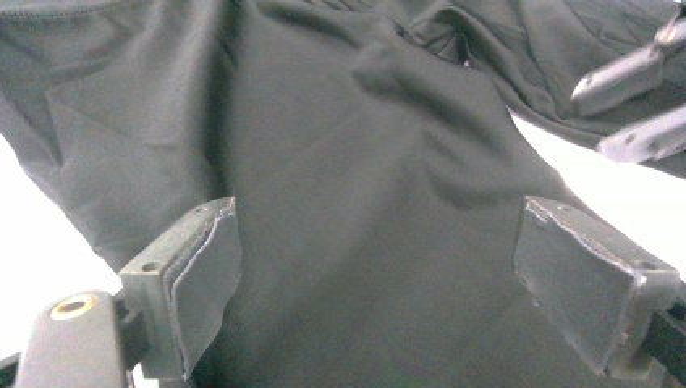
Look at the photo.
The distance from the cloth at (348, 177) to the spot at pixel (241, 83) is 8.1 cm.
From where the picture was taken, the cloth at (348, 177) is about 17.0 cm away.
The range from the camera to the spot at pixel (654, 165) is 20.1 cm.
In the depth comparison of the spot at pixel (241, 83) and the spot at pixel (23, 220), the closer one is the spot at pixel (23, 220).
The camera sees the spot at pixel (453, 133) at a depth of 19.1 cm.
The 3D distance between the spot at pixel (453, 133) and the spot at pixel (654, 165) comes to 12.2 cm.
